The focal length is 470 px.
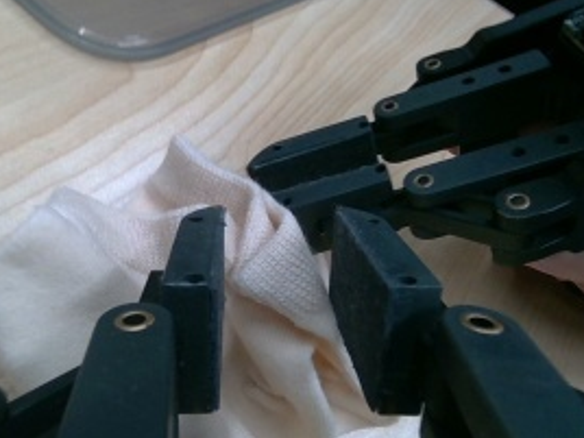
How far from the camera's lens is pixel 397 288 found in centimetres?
7.5

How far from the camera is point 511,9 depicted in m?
0.453

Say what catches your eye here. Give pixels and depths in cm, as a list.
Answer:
- cream cloth [251, 275]: 9.7 cm

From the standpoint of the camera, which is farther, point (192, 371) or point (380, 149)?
point (380, 149)

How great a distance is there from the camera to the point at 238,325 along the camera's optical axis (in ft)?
0.347

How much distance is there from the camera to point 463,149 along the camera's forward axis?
151mm

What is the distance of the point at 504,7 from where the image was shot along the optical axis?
0.453 metres

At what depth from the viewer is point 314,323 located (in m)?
0.101

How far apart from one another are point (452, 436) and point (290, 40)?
233 mm

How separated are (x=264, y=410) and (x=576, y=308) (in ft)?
0.562

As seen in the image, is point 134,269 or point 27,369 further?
point 134,269

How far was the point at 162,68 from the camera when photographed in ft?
0.676

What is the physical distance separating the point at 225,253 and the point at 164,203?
0.049 meters

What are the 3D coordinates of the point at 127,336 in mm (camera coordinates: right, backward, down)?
(-23, -64, 16)

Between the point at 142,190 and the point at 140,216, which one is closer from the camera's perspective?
the point at 140,216

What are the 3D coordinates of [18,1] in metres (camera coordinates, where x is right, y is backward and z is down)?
(-0.119, -0.193, -0.096)

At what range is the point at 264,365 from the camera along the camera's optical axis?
0.104m
